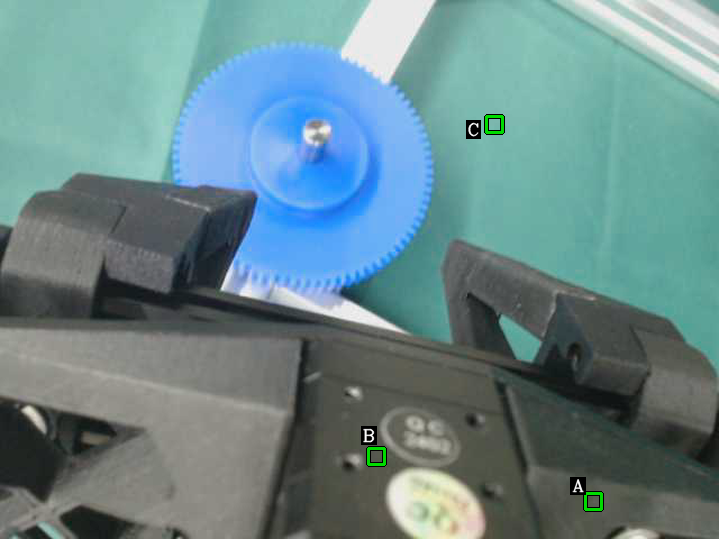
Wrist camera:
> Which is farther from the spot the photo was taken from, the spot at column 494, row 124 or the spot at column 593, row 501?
The spot at column 494, row 124.
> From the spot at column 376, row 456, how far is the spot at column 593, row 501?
~0.028 m.
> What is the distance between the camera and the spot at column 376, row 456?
~0.081 m.
